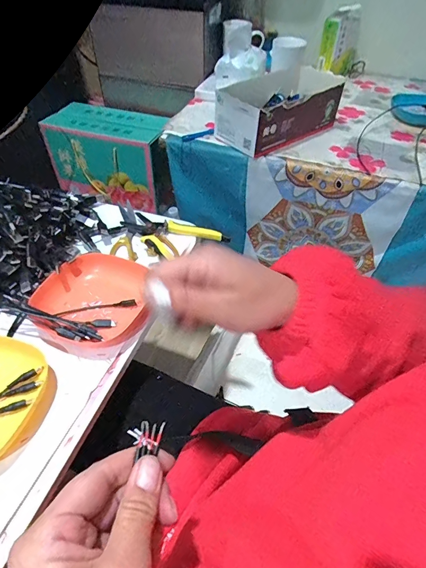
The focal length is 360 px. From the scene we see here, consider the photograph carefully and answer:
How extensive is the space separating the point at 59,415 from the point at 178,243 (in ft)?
0.958

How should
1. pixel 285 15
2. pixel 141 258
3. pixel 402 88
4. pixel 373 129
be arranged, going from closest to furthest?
pixel 141 258
pixel 373 129
pixel 402 88
pixel 285 15

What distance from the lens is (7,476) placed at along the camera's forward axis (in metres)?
0.342

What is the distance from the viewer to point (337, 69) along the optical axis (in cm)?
95.2

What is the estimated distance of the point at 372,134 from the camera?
0.761 metres

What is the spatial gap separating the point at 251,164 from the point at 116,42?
0.529 metres

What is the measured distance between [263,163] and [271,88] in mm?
221

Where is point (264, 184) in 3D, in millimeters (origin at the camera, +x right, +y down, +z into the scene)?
(106, -205, 743)

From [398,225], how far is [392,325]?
1.630ft

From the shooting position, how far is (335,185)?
70.2cm

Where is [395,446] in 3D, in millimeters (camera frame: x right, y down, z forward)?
(115, 103, 229)

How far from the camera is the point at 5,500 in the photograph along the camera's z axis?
325 millimetres

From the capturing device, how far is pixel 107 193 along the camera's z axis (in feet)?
3.405

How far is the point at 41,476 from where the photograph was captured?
1.105 feet

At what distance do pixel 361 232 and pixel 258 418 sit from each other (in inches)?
19.40

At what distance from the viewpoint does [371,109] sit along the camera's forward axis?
852 millimetres

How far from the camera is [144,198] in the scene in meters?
0.992

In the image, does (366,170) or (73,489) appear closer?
(73,489)

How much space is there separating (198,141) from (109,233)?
301 millimetres

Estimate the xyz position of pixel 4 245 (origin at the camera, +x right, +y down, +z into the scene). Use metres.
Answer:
(-0.281, -0.052, 0.488)

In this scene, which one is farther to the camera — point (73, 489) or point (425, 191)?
point (425, 191)

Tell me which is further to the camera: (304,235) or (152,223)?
(304,235)

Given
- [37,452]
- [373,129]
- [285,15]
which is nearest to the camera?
[37,452]
